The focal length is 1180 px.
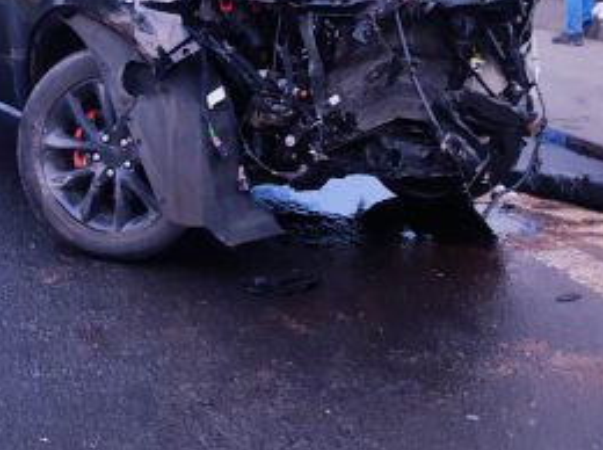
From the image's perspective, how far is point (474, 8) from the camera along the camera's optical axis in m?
4.68

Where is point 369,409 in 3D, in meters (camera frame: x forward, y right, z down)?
(3.64, 0.20, 0.56)

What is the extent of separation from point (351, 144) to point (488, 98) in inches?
27.1

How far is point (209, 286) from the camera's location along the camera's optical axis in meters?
4.61

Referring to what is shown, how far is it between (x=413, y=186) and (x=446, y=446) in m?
2.14

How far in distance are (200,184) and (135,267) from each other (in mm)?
658

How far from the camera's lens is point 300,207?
18.8 ft

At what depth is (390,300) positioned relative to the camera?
457cm

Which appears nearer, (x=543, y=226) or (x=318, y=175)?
(x=318, y=175)

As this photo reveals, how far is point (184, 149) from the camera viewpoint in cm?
422

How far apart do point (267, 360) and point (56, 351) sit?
71 centimetres

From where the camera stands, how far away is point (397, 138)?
15.2 feet

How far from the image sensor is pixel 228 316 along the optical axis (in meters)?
4.31

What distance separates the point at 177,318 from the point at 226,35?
3.41ft

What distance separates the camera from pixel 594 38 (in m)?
12.9

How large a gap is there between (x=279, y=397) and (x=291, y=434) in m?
0.25

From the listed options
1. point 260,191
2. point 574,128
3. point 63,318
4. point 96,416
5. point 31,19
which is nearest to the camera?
point 96,416

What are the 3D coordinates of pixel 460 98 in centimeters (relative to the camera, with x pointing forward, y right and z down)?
(477, 64, -51)

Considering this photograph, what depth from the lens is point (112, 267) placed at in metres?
4.71

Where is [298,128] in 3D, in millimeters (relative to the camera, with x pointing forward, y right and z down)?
(4292, -13, -352)

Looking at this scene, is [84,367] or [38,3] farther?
[38,3]

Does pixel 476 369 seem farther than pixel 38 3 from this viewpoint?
No

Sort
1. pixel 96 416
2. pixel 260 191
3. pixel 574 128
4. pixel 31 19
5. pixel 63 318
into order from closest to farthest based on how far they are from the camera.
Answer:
pixel 96 416 → pixel 63 318 → pixel 31 19 → pixel 260 191 → pixel 574 128
